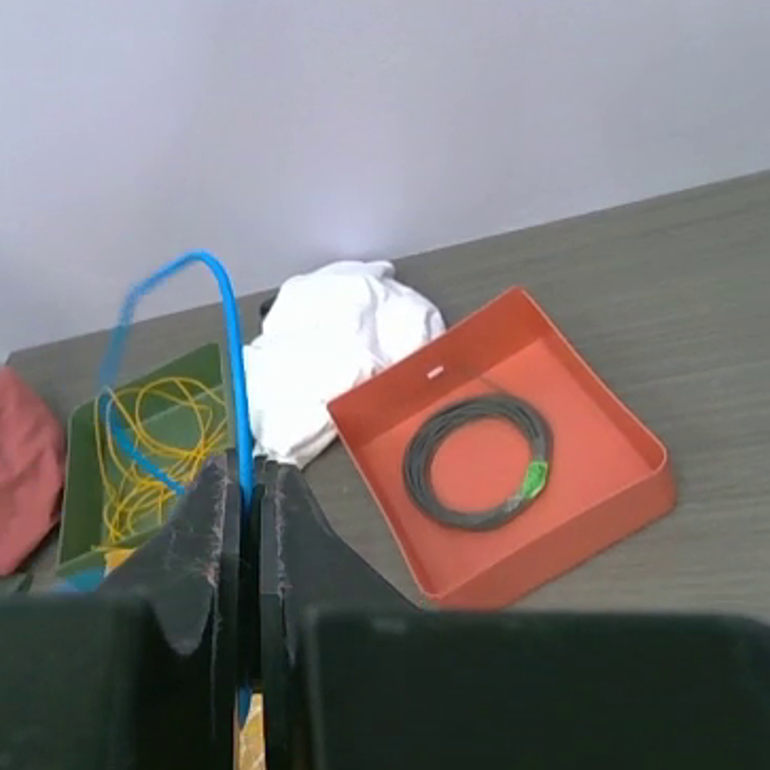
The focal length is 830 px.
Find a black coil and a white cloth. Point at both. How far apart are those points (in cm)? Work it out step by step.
Black coil: pixel (493, 406), depth ~ 66.7 cm
White cloth: pixel (342, 321), depth ~ 72.8 cm
Offset across the image ~ 13.7 cm
Depth offset = 72.8 - 66.7 = 6.1 cm
Straight-line distance = sqrt(offset across the image**2 + depth offset**2) = sqrt(13.7**2 + 6.1**2) = 15.0 cm
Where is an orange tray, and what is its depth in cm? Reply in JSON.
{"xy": [605, 501], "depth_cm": 52.3}
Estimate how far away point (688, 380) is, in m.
0.609
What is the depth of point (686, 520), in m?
0.550
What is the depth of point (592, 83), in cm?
65.4
